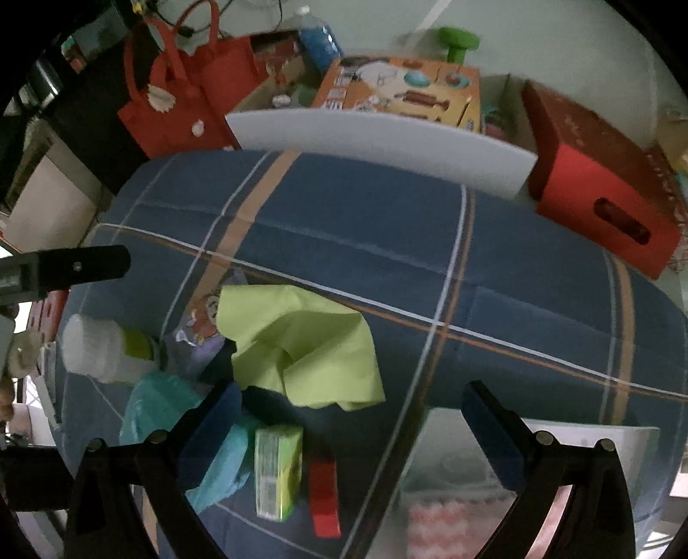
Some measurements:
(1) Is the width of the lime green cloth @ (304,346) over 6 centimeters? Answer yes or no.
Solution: Yes.
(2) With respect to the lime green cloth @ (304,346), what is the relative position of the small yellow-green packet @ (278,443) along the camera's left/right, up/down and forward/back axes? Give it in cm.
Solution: Left: 1.1 centimeters, then down: 5.4 centimeters, then back: 4.4 centimeters.
